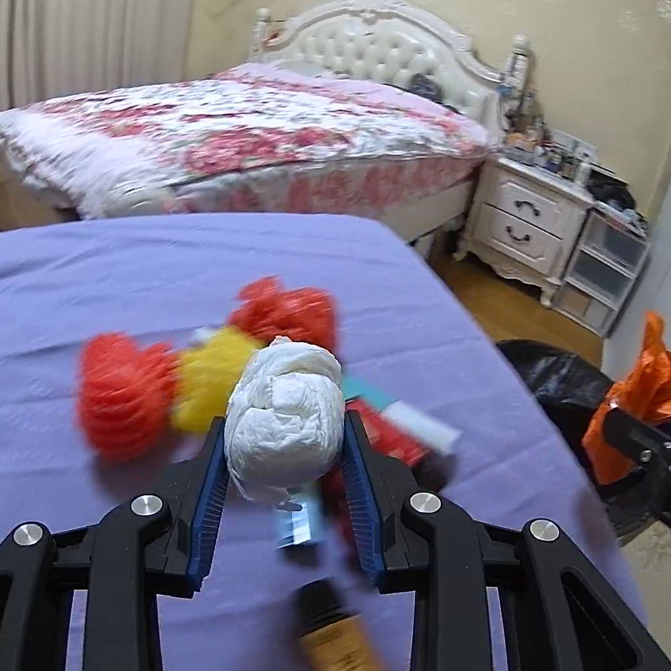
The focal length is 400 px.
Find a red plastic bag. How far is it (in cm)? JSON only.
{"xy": [302, 315], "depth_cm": 24.9}
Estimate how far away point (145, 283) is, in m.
0.33
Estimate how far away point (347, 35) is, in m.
1.97
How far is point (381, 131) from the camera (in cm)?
103.6
